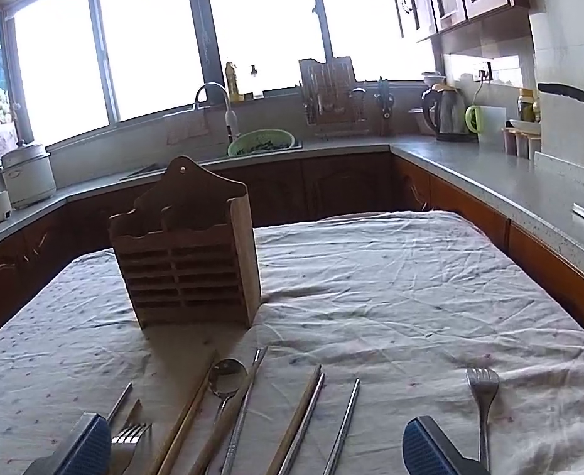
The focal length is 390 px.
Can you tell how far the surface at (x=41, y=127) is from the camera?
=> 215.3cm
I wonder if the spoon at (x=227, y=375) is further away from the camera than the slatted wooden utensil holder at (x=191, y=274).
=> no
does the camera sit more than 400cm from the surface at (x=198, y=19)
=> no
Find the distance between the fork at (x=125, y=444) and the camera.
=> 24.6cm
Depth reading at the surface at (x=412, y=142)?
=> 146.8cm
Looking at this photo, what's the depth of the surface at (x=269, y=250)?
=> 62.2cm
